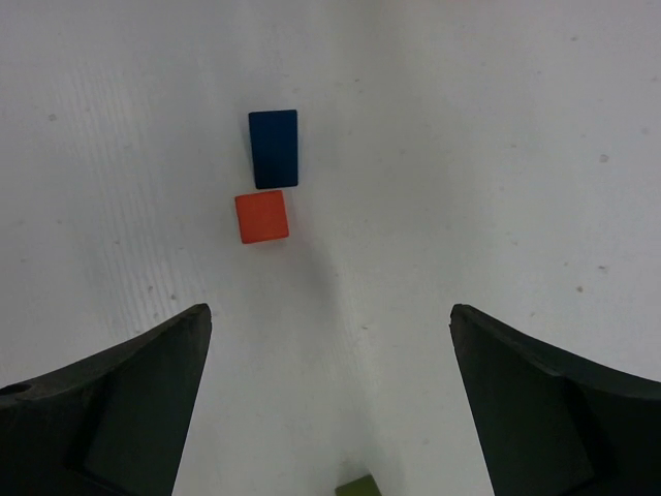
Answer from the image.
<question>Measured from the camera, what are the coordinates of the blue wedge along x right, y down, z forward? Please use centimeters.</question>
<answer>(-4.1, -6.7, 25.6)</answer>
